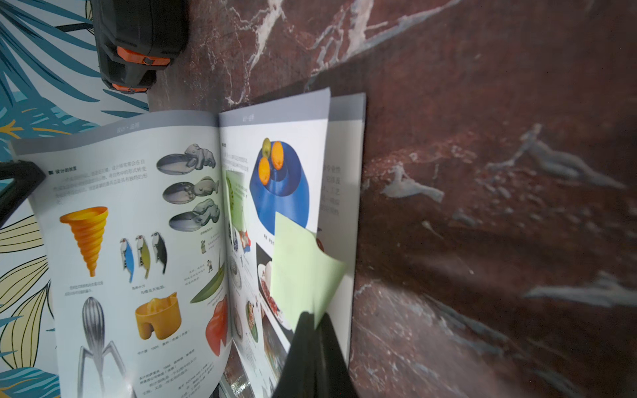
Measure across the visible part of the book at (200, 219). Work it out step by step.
Real span ≈ 24.5 cm
Opposite edges: (186, 110), (221, 373)
Apparent span = √((221 − 186)² + (373 − 110)²) = 265 px
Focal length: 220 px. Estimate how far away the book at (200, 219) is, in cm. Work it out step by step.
Distance = focal length × real span / apparent span = 220 × 24.5 / 265 = 20.3 cm
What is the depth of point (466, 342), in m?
0.086
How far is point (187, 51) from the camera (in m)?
0.281
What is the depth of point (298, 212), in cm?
11.9
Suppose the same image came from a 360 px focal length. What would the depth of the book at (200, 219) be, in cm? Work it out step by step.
Distance = focal length × real span / apparent span = 360 × 24.5 / 265 = 33.3 cm
